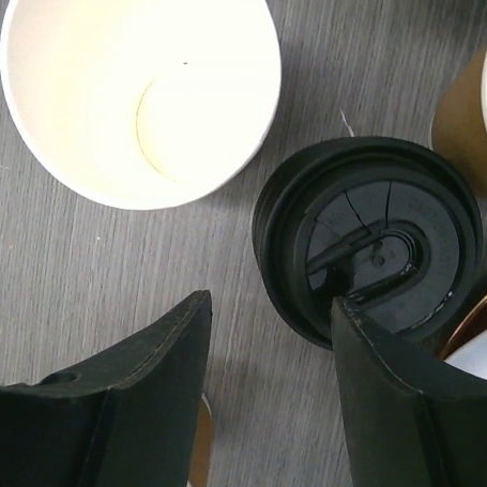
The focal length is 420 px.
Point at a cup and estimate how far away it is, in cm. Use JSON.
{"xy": [142, 101], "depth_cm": 21.3}
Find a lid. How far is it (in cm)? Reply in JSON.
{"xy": [366, 219], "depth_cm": 15.1}
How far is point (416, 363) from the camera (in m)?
0.086
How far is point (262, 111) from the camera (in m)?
0.130
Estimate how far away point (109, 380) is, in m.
0.074
